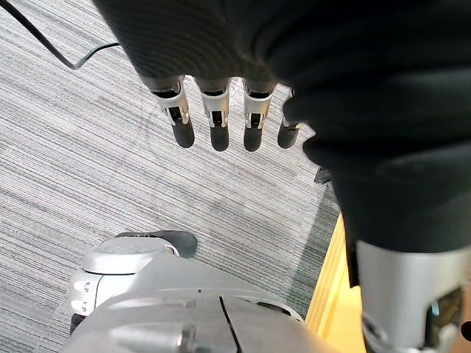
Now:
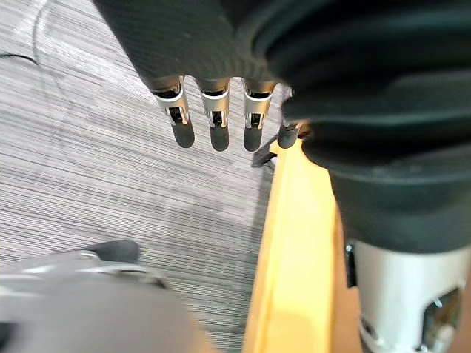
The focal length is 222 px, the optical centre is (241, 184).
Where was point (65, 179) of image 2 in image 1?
[144, 166]
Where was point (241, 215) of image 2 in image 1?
[296, 230]
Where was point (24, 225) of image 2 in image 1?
[106, 202]
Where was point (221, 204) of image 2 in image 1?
[278, 215]
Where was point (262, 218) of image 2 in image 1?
[318, 238]
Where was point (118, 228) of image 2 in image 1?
[182, 219]
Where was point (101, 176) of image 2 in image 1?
[174, 169]
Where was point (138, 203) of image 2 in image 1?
[201, 200]
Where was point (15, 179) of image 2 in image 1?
[104, 160]
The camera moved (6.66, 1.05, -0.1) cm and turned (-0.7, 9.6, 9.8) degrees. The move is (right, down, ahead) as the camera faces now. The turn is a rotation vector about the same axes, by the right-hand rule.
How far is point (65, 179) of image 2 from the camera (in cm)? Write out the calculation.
Same point in image 1: (144, 166)
Lens distortion: small
Corrected for the turn = (144, 166) rotated by (0.7, -9.6, -9.8) degrees = (94, 183)
Shift in x = 94 - 65 = 29 px
Pixels from centre = 94 - 241 = -147 px
Depth = (focal length * move right - pixels from centre * move ahead) / shift = (222 * 6.66 - (-147) * (-0.1)) / 29 = (1478.52 - 14.7) / 29 = 1463.82 / 29 = 50.5 cm
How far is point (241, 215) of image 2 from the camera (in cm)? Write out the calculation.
Same point in image 1: (296, 230)
Lens distortion: small
Corrected for the turn = (296, 230) rotated by (0.7, -9.6, -9.8) degrees = (264, 219)
Shift in x = 264 - 241 = 23 px
Pixels from centre = 264 - 241 = 23 px
Depth = (focal length * move right - pixels from centre * move ahead) / shift = (222 * 6.66 - 23 * (-0.1)) / 23 = (1478.52 - (-2.3)) / 23 = 1480.82 / 23 = 64.4 cm
